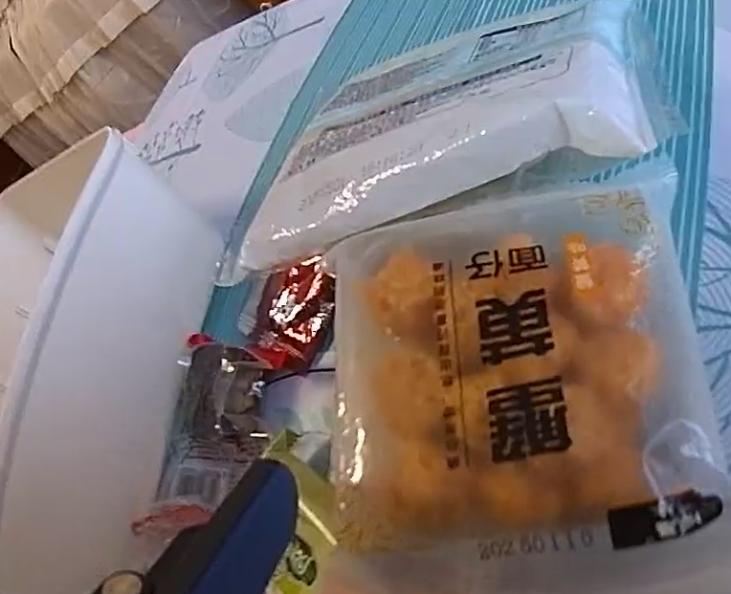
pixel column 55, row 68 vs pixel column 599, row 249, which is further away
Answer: pixel column 55, row 68
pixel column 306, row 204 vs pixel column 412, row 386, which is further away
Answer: pixel column 306, row 204
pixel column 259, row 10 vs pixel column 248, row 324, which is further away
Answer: pixel column 259, row 10
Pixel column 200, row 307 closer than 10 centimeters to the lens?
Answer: Nope
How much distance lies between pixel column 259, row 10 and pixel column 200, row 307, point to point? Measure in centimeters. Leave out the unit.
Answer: 130.7
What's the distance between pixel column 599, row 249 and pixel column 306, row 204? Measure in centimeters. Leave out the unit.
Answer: 9.9
